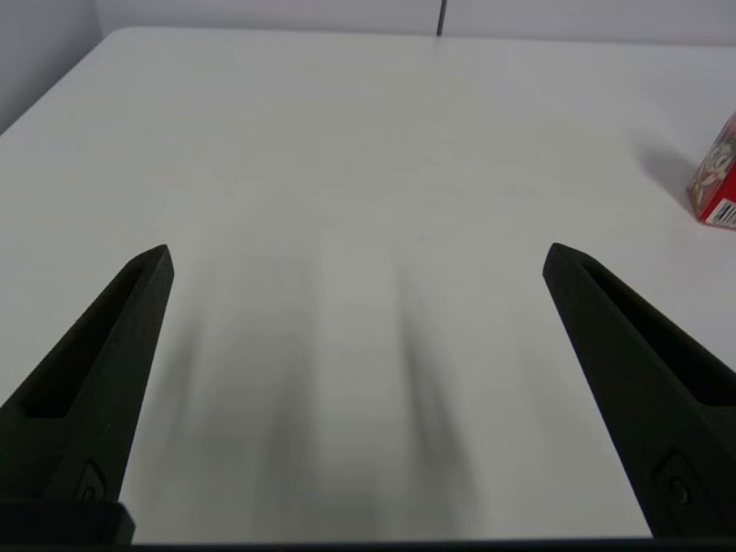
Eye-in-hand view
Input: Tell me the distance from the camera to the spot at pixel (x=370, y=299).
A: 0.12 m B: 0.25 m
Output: B: 0.25 m
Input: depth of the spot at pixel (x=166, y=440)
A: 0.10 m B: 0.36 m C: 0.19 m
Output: C: 0.19 m
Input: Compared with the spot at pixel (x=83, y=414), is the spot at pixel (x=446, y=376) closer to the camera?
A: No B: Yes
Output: A: No
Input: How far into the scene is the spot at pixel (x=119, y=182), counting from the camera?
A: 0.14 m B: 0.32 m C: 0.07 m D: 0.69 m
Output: B: 0.32 m
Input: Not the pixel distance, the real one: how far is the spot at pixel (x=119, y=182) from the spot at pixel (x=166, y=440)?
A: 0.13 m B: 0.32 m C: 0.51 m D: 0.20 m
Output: D: 0.20 m
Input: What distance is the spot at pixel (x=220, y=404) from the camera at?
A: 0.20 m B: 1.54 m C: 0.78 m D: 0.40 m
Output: A: 0.20 m
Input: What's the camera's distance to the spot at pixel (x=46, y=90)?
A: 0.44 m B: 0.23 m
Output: A: 0.44 m
